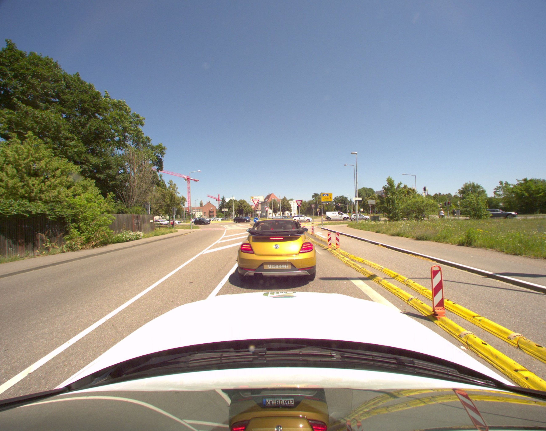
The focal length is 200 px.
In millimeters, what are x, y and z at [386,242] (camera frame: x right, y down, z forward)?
(5405, 1380, 10083)

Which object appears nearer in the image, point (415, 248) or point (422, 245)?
point (415, 248)

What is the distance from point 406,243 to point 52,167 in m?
20.4

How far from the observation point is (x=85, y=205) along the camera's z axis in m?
13.0

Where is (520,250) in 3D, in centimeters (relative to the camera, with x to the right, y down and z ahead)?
(753, 111, 632)

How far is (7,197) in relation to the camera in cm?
1049

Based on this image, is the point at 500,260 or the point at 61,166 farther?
the point at 61,166

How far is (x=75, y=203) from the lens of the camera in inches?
441

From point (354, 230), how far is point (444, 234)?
7728 mm

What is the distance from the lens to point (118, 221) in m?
15.2

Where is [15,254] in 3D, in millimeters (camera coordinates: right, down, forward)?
(-10971, 1666, 8571)

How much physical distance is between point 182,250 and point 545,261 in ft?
41.7

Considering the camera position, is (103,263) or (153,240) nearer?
(103,263)

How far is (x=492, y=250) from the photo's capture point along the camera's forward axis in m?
6.91

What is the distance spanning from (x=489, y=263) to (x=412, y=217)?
2143 cm

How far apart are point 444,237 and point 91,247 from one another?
60.1ft

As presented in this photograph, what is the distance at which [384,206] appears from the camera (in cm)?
2528

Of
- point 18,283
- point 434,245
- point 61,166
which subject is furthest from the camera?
point 61,166

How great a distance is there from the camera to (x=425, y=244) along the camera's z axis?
357 inches

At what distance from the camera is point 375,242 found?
34.3 feet

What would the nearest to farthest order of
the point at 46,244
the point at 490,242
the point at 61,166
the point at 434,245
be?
1. the point at 490,242
2. the point at 434,245
3. the point at 46,244
4. the point at 61,166

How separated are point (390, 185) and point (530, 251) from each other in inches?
814

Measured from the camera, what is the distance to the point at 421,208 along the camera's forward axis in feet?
81.2
